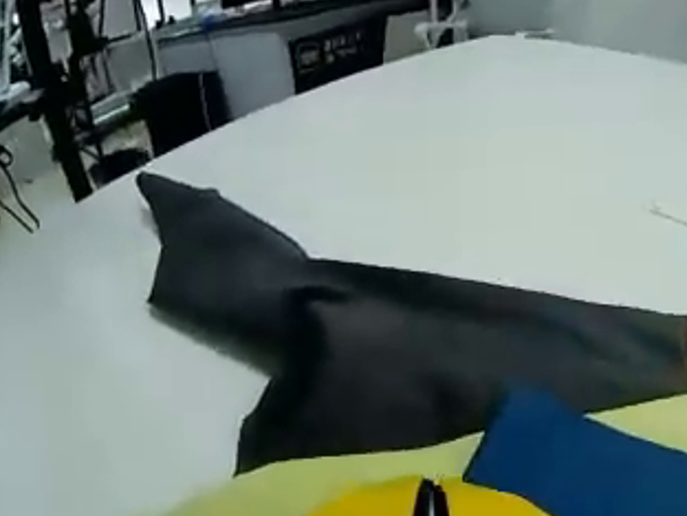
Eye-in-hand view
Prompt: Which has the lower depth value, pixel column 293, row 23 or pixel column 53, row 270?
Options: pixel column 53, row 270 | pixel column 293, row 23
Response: pixel column 53, row 270

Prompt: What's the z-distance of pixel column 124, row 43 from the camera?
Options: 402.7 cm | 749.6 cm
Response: 402.7 cm

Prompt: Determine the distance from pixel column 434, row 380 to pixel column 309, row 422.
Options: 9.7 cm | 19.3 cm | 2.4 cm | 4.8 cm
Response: 4.8 cm

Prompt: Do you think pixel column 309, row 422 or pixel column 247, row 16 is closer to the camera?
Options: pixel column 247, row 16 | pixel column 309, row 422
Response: pixel column 309, row 422

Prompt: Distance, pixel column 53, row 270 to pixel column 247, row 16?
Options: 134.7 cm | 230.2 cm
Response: 230.2 cm

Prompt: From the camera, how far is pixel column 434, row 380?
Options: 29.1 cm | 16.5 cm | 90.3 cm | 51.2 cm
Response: 16.5 cm

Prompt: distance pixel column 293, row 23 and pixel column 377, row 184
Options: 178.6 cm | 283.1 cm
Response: 178.6 cm

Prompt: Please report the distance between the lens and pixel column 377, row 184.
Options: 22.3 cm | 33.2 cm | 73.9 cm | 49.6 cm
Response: 33.2 cm

